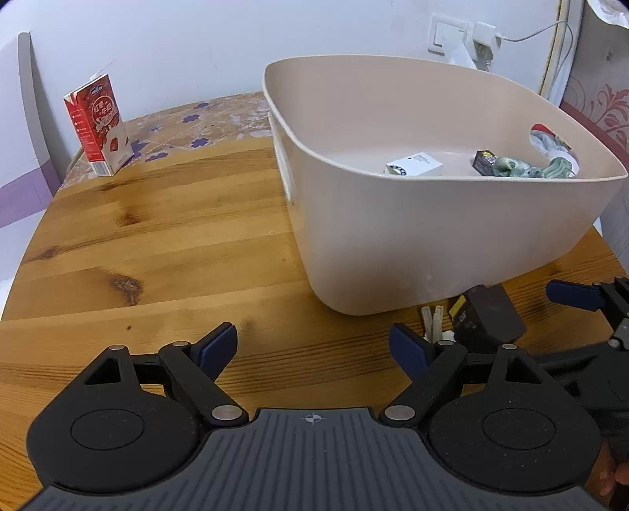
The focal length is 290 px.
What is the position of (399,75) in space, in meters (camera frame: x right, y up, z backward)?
(0.083, 0.175, -0.235)

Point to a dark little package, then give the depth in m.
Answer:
(484,160), 0.280 m

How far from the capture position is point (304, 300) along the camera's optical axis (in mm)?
195

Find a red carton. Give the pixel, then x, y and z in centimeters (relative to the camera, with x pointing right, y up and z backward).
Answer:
(98, 126), at (-25.9, 15.8, -25.6)

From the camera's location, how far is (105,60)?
0.33m

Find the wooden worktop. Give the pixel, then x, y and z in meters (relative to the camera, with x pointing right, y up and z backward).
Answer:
[165, 244], at (-0.127, 0.011, -0.229)

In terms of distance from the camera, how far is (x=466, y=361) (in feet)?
0.28

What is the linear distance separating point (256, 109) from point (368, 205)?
1.249 feet

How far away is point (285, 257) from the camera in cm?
21.9

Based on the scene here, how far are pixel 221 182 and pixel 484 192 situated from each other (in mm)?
249

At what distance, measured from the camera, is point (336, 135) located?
0.28 metres

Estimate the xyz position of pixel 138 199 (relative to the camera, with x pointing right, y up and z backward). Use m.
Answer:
(-0.187, 0.062, -0.270)

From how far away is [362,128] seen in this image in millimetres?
275

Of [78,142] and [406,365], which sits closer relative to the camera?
[406,365]

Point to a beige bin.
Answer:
(433,244)

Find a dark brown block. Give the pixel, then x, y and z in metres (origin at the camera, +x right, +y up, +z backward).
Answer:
(490, 315), at (0.106, -0.035, -0.151)

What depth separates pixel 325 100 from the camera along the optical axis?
24.3cm

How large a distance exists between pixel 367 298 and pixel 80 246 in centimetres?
28.0

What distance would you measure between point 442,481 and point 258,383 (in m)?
0.14

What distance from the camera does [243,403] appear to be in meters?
0.15

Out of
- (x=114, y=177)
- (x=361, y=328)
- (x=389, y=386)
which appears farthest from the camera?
(x=114, y=177)

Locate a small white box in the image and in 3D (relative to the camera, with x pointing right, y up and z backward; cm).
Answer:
(415, 165), at (10.1, 9.1, -26.9)

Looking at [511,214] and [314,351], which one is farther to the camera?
[314,351]
